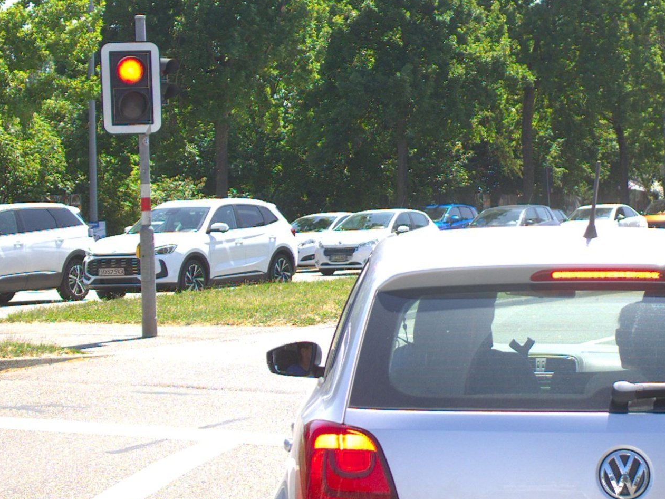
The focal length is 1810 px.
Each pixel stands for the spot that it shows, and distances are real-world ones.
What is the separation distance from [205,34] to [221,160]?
14.3 m

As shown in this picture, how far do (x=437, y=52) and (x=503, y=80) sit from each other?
405 centimetres

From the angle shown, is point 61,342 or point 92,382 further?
point 61,342

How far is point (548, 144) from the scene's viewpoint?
226ft

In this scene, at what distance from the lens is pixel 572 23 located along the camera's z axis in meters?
62.5

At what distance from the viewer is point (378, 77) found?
5280 cm

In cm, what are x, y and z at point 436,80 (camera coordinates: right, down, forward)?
(314, -507, 5462)

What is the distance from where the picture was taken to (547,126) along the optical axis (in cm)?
6891

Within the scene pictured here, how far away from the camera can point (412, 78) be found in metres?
52.2

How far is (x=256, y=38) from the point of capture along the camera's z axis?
44245mm

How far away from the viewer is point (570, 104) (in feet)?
224

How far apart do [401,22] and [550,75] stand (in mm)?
5098

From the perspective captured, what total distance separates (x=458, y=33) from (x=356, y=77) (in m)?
3.33

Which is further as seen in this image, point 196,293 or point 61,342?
point 196,293

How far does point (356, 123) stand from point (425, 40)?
396cm

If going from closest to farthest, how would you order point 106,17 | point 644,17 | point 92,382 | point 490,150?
point 92,382, point 106,17, point 644,17, point 490,150

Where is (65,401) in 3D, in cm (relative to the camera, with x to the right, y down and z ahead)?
(-209, 118, 1419)

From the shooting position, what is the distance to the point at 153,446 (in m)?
11.5

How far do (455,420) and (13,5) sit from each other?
3413 centimetres

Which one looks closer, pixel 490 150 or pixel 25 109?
pixel 25 109

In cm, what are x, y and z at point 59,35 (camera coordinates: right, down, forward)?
(-581, -453, 3873)

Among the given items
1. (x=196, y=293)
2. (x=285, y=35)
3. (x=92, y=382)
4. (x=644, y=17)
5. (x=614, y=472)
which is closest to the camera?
(x=614, y=472)

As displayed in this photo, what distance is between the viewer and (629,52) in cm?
6347
